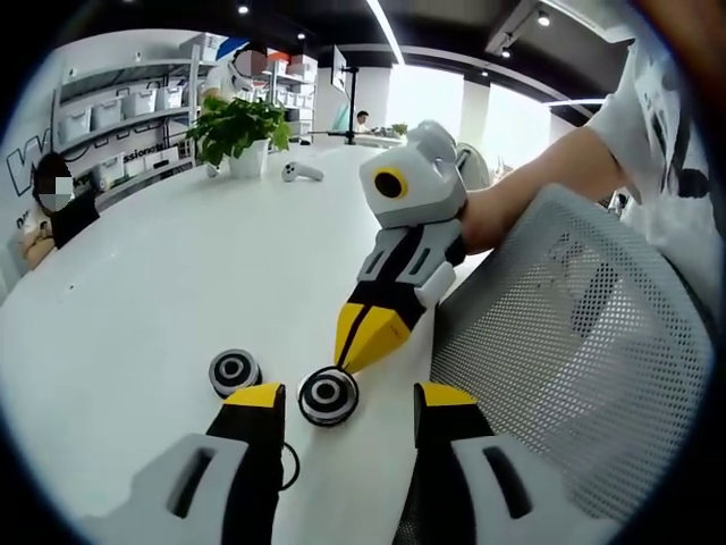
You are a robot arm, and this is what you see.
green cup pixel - Can't see any green cup
